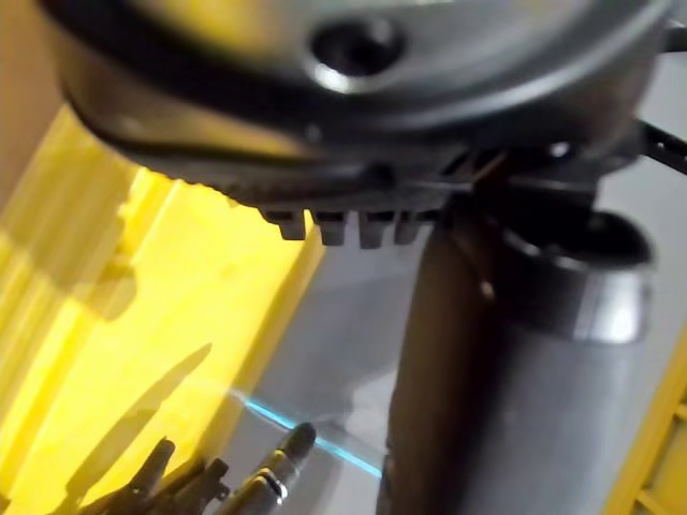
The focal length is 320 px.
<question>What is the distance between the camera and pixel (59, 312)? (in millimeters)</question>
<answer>128 mm</answer>
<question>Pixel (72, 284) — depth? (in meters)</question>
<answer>0.128 m</answer>
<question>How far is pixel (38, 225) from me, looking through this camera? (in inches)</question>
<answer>5.0 in</answer>
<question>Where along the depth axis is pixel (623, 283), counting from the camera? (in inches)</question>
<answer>1.8 in</answer>
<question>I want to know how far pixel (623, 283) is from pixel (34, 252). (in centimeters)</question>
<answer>18.7 cm</answer>
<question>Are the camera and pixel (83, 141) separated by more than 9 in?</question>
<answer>no</answer>
